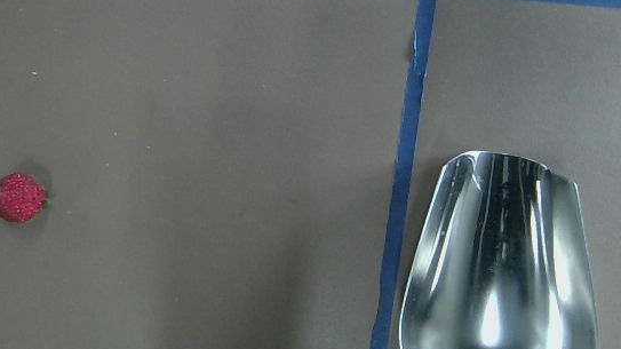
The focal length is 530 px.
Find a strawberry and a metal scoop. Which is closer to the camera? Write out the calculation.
Strawberry: at (17, 198), depth ≈ 32.0 cm
Metal scoop: at (498, 318), depth ≈ 28.7 cm
Depths: 28.7 < 32.0
Closer to the camera: metal scoop
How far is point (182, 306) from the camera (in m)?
0.33
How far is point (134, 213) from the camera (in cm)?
33.6
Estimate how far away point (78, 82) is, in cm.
34.0
